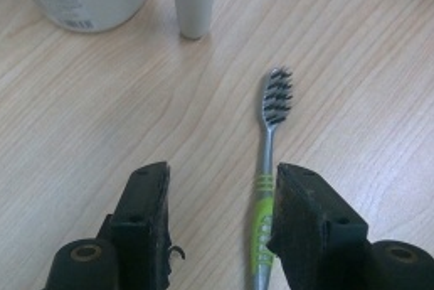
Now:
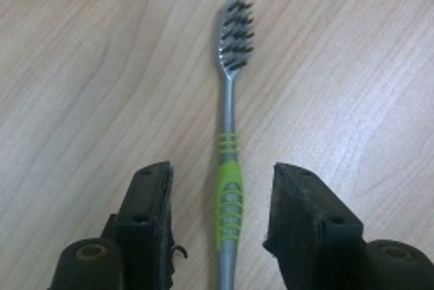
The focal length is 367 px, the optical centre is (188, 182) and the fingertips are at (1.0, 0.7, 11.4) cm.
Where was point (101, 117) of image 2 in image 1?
[160, 155]
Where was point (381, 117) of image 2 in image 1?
[396, 170]
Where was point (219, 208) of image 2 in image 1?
[256, 237]
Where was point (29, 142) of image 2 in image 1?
[98, 171]
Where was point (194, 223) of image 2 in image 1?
[232, 250]
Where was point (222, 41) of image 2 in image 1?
[265, 101]
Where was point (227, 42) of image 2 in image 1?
[270, 102]
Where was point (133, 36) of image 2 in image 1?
[192, 92]
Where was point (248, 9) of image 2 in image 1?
[288, 77]
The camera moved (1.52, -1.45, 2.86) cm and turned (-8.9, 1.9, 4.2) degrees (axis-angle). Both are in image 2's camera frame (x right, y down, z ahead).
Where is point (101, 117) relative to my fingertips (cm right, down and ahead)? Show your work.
Same point in image 1: (160, 155)
Lens distortion: small
Without the rotation = (160, 155) rotated by (8.9, -1.9, -4.2) degrees = (143, 99)
Shift in x = 143 - 101 = 42 px
Pixels from centre = 143 - 188 = -45 px
Depth = (focal length * move right - pixels from centre * move ahead) / shift = (367 * 1.52 - (-45) * 2.86) / 42 = (557.84 - (-128.7)) / 42 = 686.54 / 42 = 16.3 cm
Right of the camera = (x - centre x) * depth / focal length = (101 - 188) * 16.3 / 367 = -3.9 cm
Down from the camera = (y - centre y) * depth / focal length = (117 - 182) * 16.3 / 367 = -2.9 cm
Offset = (right, down, depth) - fingertips = (-3.9, -2.9, 16.3) - (1.0, 0.7, 11.4) = (-4.9, -3.6, 4.9) cm
Would the fingertips close on that exact spot? no
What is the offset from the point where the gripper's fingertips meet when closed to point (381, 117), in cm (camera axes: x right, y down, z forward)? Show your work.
Same point in image 1: (396, 170)
Lens distortion: small
Without the rotation = (396, 170) rotated by (8.9, -1.9, -4.2) degrees = (381, 98)
Shift in y = 98 - 117 = -19 px
Pixels from centre = 98 - 182 = -84 px
Depth = (focal length * move down - pixels from centre * move ahead) / shift = (367 * (-1.45) - (-84) * 2.86) / (-19) = (-532.15 - (-240.24)) / (-19) = -291.91 / (-19) = 15.4 cm
Right of the camera = (x - centre x) * depth / focal length = (381 - 188) * 15.4 / 367 = 8.1 cm
Down from the camera = (y - centre y) * depth / focal length = (117 - 182) * 15.4 / 367 = -2.7 cm
Offset = (right, down, depth) - fingertips = (8.1, -2.7, 15.4) - (1.0, 0.7, 11.4) = (7.1, -3.4, 4.0) cm
Would the fingertips close on that exact spot? no
